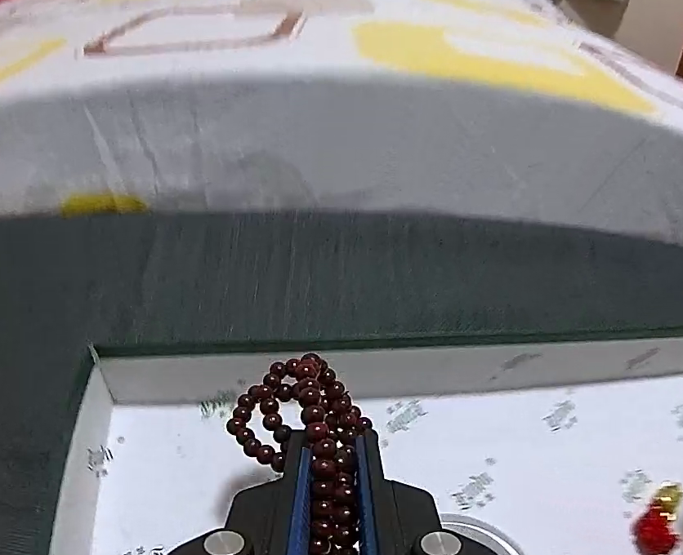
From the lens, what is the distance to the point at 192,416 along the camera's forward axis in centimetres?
19.2

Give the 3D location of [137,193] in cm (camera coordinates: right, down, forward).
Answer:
(-14.9, -6.4, 34.6)

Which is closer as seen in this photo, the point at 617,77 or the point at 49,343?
the point at 49,343

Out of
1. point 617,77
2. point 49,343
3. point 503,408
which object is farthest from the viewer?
point 617,77

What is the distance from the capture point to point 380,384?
0.20 meters

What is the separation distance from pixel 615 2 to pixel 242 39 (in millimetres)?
1731

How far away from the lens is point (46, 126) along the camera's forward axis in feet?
1.08

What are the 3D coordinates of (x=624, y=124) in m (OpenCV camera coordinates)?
(0.217, -0.123, 0.333)

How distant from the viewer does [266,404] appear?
138mm

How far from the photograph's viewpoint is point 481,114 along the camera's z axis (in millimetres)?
335

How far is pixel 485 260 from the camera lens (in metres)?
0.31

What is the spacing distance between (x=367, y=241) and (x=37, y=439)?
0.22 m

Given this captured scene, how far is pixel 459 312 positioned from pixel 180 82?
245 millimetres

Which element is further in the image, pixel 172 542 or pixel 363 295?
pixel 363 295

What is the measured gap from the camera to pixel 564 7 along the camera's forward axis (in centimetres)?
149.3

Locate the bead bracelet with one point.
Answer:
[309,403]

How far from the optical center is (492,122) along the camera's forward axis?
0.34m

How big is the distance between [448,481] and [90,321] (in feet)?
0.64
